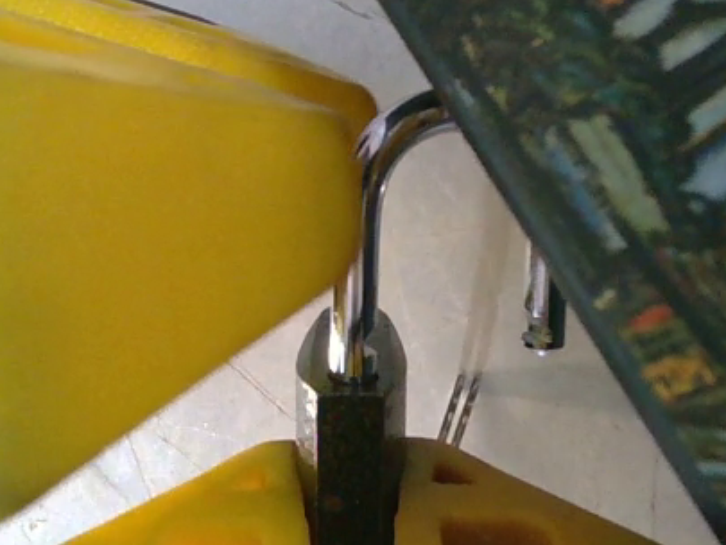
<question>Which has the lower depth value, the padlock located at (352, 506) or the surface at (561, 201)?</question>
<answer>surface at (561, 201)</answer>
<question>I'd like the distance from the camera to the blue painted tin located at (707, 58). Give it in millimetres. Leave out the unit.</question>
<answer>40</answer>
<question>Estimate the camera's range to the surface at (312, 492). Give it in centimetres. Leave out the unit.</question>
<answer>8.0</answer>
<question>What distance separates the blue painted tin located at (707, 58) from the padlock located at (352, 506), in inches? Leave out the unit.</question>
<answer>2.3</answer>
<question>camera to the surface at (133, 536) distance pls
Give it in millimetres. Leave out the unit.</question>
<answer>71</answer>
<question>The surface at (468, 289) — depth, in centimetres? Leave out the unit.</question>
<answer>12.9</answer>
